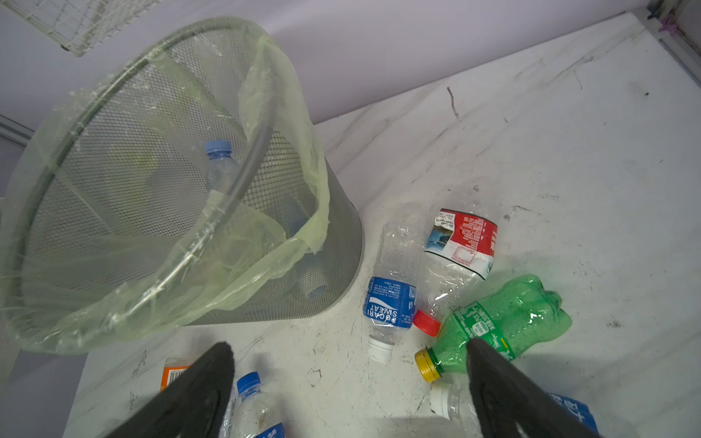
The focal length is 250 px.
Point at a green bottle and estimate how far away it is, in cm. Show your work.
Position in the image: (505, 318)
Opposite edges: (419, 367), (559, 296)
Apparent size = √((559 − 419)² + (367 − 296)²) = 157 px
Physical size ≈ 15.8 cm
Distance = focal length × physical size / apparent size = 250 × 15.8 / 157 = 25.2 cm
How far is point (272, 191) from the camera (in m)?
0.15
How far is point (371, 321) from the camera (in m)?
0.30
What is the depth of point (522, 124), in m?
0.38
